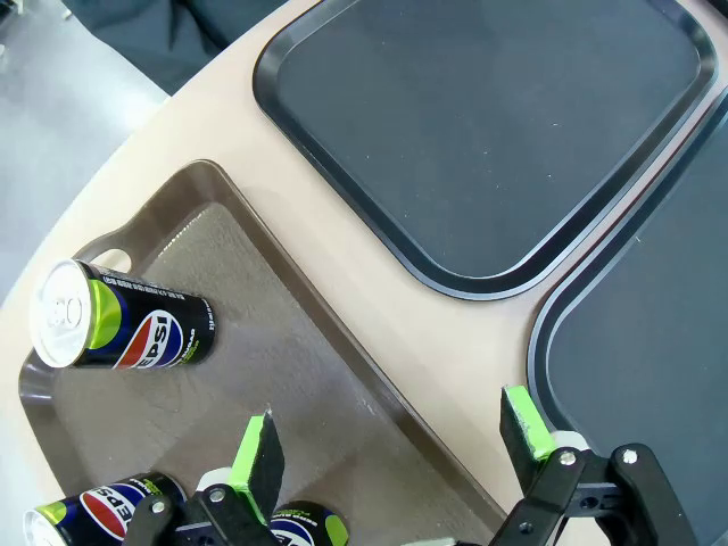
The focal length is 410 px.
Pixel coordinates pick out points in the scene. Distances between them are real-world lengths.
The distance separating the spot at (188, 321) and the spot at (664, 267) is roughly 11.8 inches.
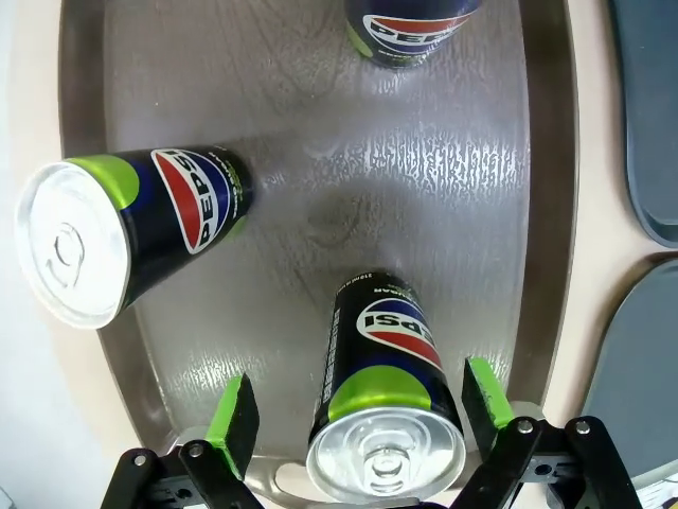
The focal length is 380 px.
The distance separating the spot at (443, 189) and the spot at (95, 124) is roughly 8.3 inches.
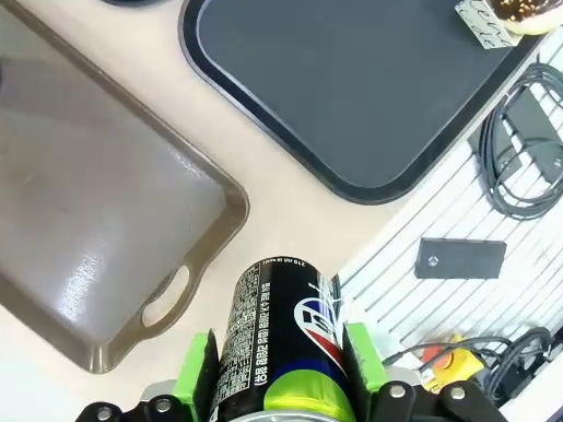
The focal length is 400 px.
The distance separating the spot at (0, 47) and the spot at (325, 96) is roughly 12.8 inches.
